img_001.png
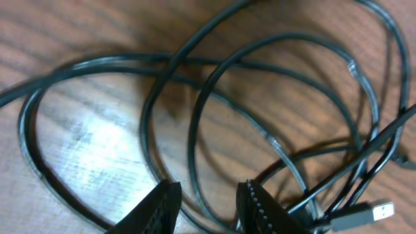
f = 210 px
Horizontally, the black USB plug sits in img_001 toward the right.
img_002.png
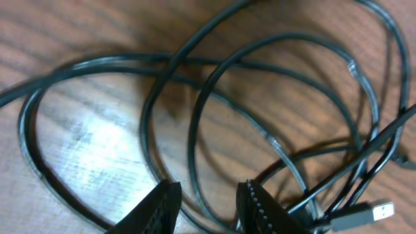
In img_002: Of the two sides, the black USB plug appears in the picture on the right.
